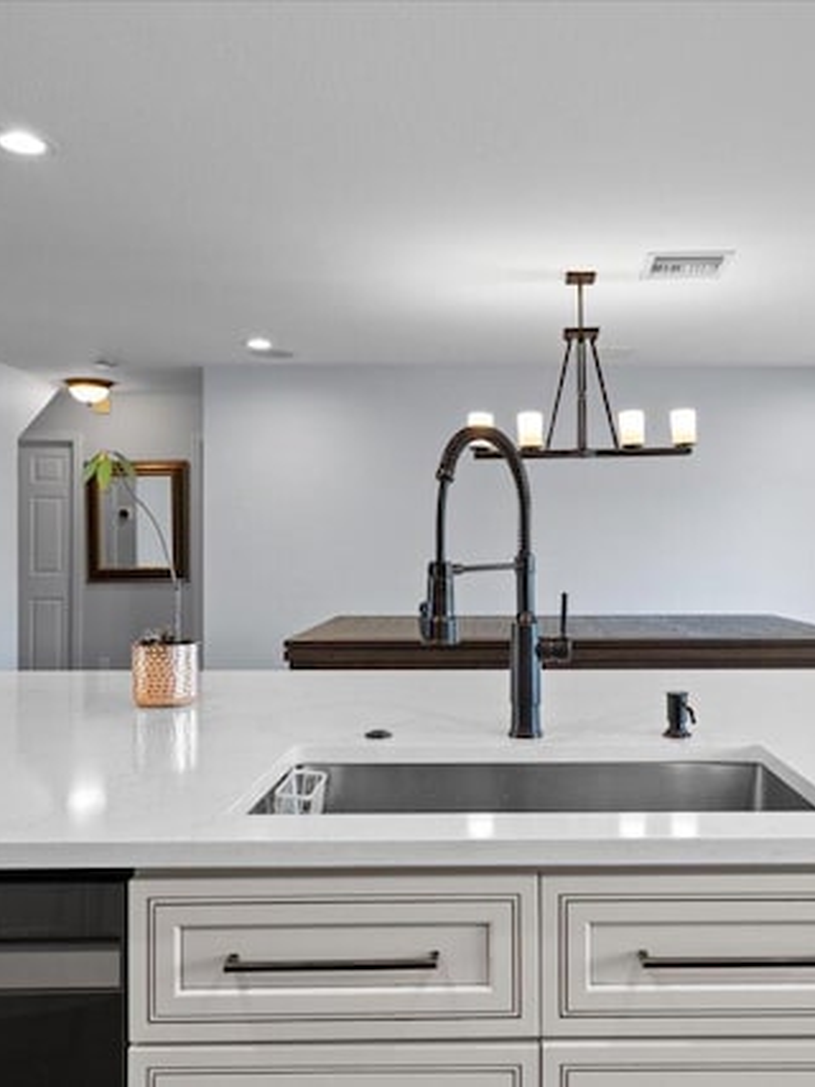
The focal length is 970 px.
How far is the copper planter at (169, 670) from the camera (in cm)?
164.0
